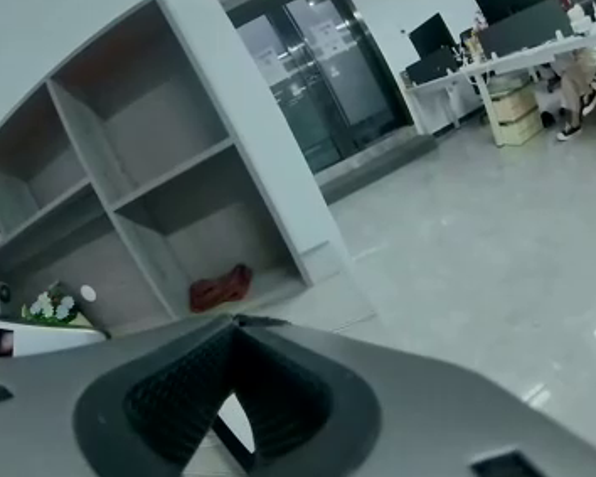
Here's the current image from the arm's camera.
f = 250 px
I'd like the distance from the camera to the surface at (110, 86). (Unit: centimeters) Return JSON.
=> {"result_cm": 36.7}
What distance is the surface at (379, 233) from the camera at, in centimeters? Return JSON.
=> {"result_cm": 206.1}
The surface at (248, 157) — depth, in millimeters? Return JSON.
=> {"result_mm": 359}
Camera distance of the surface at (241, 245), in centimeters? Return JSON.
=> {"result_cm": 54.5}
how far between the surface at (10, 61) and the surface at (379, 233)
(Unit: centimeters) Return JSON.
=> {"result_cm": 229.2}
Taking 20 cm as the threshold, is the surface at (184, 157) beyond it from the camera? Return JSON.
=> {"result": true}
